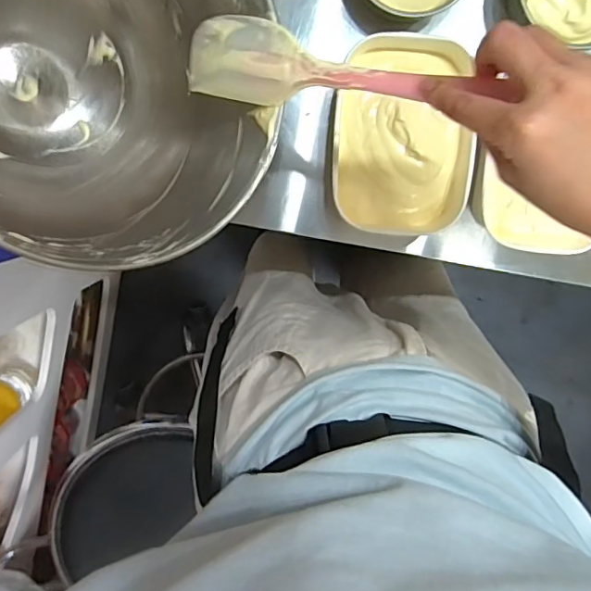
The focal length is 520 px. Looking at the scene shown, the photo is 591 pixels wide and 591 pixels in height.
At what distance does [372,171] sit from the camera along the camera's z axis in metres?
0.457

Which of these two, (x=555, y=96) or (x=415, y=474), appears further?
(x=415, y=474)

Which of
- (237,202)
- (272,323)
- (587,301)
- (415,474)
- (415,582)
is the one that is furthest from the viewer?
(587,301)

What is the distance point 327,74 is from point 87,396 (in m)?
1.164

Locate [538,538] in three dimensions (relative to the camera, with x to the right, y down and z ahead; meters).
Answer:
(0.117, 0.116, 0.260)

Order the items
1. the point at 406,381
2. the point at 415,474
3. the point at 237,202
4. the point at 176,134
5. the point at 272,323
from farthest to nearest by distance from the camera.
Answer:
the point at 272,323 > the point at 176,134 > the point at 406,381 > the point at 237,202 > the point at 415,474

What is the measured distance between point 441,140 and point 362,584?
35.1 cm

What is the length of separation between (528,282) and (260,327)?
111.9 centimetres

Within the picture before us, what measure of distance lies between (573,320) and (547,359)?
0.423ft

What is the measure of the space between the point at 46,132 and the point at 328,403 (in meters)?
0.327

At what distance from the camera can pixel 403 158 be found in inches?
17.79

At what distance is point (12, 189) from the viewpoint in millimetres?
408

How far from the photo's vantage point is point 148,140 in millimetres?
455

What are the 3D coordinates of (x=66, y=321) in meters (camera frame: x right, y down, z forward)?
(-0.432, 0.048, 1.001)

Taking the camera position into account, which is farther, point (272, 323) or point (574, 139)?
point (272, 323)

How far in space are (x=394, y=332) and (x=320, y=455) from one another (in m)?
0.162

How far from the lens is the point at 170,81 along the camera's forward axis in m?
0.443

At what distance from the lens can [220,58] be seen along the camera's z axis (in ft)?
1.150

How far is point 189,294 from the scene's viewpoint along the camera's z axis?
1.481m

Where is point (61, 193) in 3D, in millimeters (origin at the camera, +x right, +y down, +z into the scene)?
(-193, -85, 430)

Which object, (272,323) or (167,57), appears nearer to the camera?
(167,57)

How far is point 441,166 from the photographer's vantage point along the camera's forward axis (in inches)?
17.94

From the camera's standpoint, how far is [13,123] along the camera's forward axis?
1.397ft
